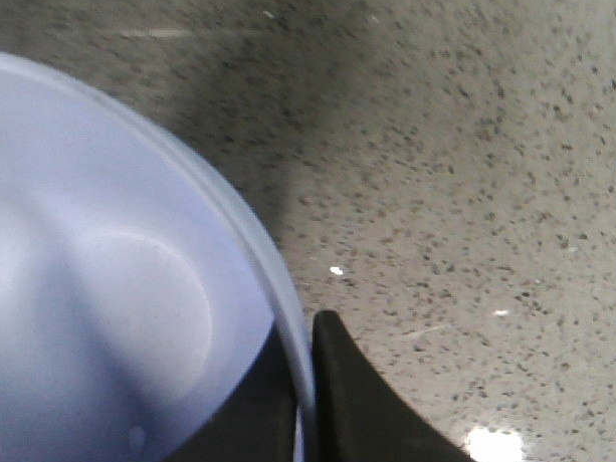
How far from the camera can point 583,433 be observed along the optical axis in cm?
18.5

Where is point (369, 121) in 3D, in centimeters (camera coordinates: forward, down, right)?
(19.2, -4.3, 2.4)

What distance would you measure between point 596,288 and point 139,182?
16.2 cm

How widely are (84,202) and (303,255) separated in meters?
0.086

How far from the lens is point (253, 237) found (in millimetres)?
109

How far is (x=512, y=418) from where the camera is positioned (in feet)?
0.618

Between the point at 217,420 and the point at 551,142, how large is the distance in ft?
0.529

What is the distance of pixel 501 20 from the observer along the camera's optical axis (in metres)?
0.183

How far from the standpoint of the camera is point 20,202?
0.139 metres

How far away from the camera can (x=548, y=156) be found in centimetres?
18.2

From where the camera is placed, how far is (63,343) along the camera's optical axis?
0.149 metres

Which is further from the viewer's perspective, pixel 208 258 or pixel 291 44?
pixel 291 44

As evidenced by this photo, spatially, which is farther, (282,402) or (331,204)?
(331,204)

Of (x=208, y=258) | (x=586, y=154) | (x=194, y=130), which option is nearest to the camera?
(x=208, y=258)

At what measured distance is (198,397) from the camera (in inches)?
5.77

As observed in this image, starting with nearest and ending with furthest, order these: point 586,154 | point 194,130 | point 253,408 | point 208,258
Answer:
point 253,408, point 208,258, point 586,154, point 194,130

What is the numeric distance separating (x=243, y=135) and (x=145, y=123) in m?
0.095

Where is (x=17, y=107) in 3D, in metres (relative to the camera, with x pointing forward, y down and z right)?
(0.112, -0.028, -0.066)

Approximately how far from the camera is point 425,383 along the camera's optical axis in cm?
19.3

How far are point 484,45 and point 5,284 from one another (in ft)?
0.594

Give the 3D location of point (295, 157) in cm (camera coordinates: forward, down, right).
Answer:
(19.6, -3.0, -0.5)

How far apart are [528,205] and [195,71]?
0.140 metres
